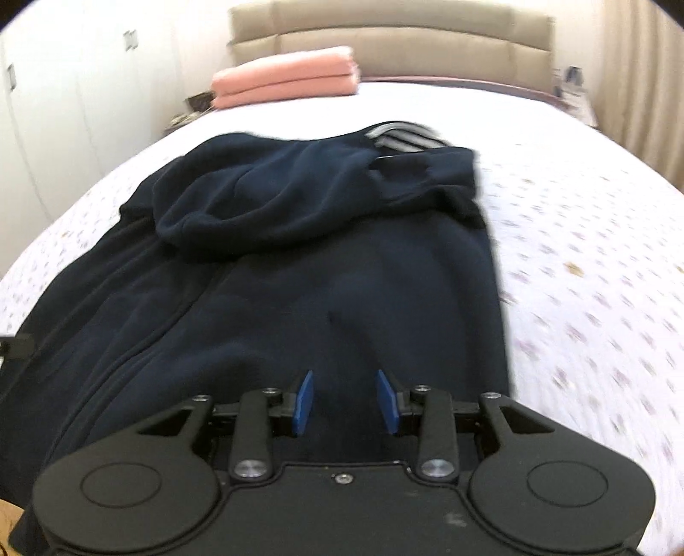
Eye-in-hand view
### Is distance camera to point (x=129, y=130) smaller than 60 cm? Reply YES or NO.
NO

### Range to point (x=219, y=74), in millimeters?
1028

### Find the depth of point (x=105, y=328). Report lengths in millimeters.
255

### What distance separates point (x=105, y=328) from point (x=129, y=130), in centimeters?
170.8

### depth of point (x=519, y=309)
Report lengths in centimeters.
25.8

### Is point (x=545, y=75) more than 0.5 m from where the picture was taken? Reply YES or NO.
YES

